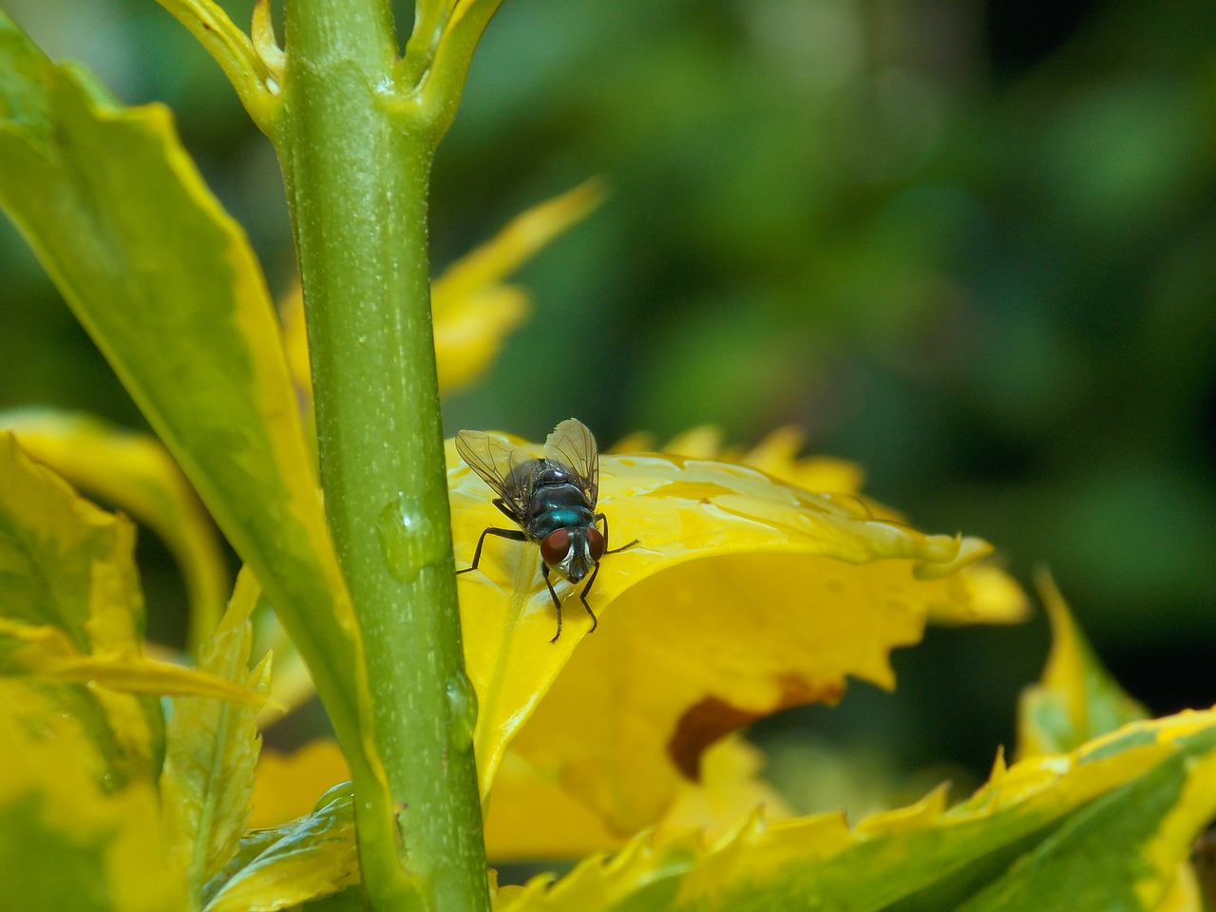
From the lens, the variegated green and yellow leaf at pixel [686, 620] is about 9.6cm away.
